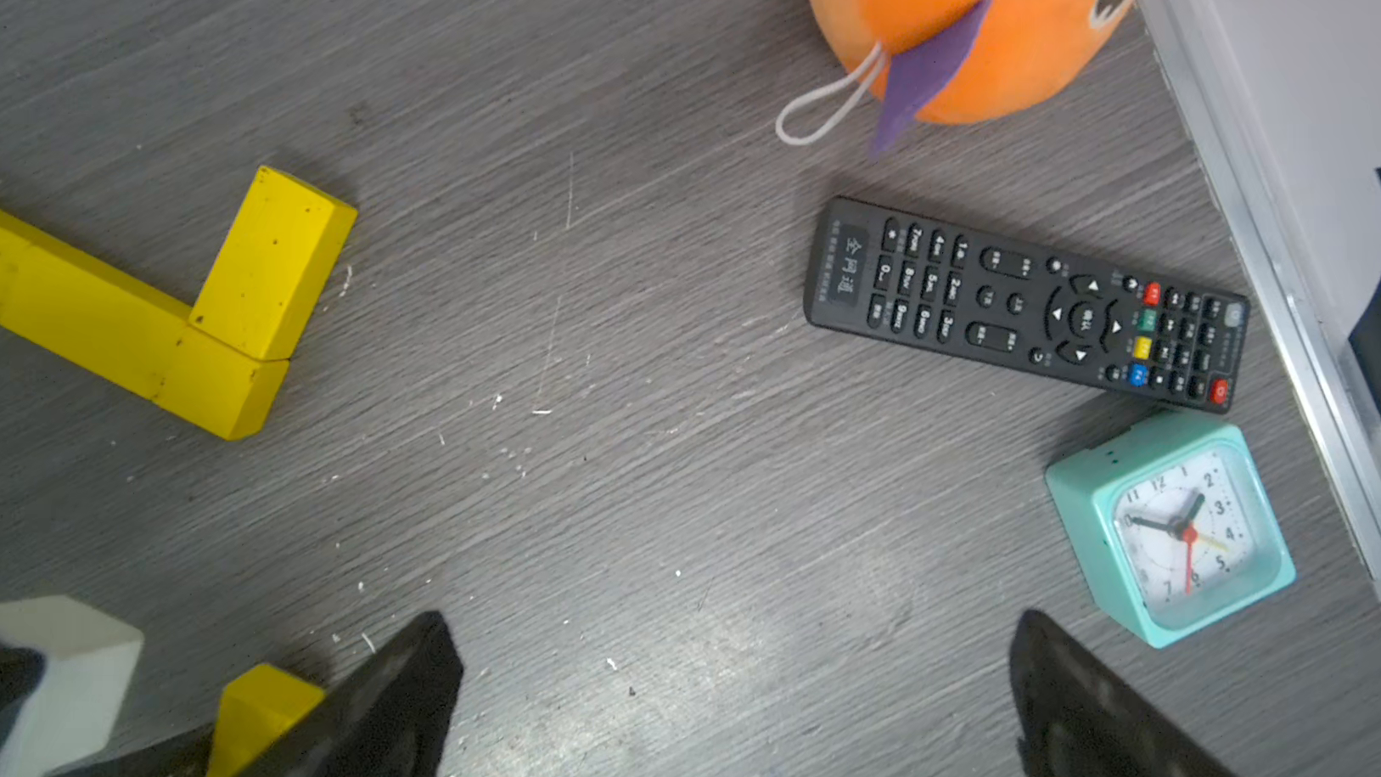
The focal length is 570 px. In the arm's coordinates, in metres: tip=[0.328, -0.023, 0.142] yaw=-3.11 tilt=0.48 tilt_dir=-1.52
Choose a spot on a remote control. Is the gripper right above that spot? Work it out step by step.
Remote control: at (1027, 305)
Spot straight below the gripper: (753, 454)
Offset right in the image ≈ 0.101 m
Offset up in the image ≈ 0.056 m
Image right, in the arm's axes = (cos(yaw), sin(yaw)) = (cos(-3.11), sin(-3.11)) = (-1.000, -0.032)
Image up, in the arm's axes = (-sin(yaw), cos(yaw)) = (0.032, -1.000)
Move = offset right × image right + offset up × image up = 0.101 × (-1.000, -0.032) + 0.056 × (0.032, -1.000) = (-0.099, -0.059) m
New position = tip + move = (0.328, -0.023) + (-0.099, -0.059) = (0.229, -0.082) m
Distance to move = √((-0.099)² + (-0.059)²) = 0.115 m
Lined up (within 0.02 m)? 0.115 ≥ 0.02, so no
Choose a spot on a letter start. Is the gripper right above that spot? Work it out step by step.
Letter start: at (131, 318)
Spot straight below the gripper: (753, 454)
Offset right in the image ≈ -0.228 m
Offset up in the image ≈ 0.049 m
Image right, in the arm's axes = (cos(yaw), sin(yaw)) = (cos(-3.11), sin(-3.11)) = (-1.000, -0.032)
Image up, in the arm's axes = (-sin(yaw), cos(yaw)) = (0.032, -1.000)
Move = offset right × image right + offset up × image up = -0.228 × (-1.000, -0.032) + 0.049 × (0.032, -1.000) = (0.230, -0.042) m
New position = tip + move = (0.328, -0.023) + (0.230, -0.042) = (0.558, -0.065) m
Distance to move = √(0.230² + (-0.042)²) = 0.234 m
Lined up (within 0.02 m)? 0.234 ≥ 0.02, so no
